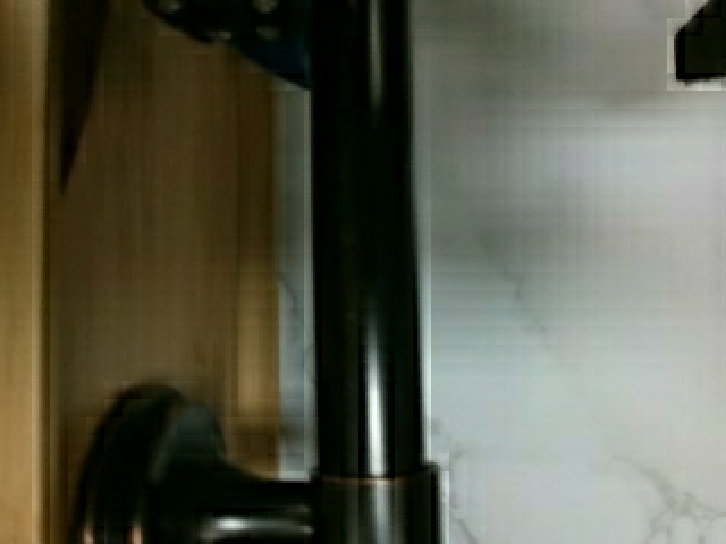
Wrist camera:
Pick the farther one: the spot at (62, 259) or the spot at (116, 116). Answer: The spot at (116, 116).
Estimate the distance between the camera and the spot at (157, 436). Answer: 5.1 inches.
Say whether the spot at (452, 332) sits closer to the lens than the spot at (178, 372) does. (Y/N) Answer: N.
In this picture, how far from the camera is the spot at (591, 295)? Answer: 8.4 inches.
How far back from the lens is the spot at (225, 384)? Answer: 7.3 inches.
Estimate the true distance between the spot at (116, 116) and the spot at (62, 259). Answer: 1.5 inches.
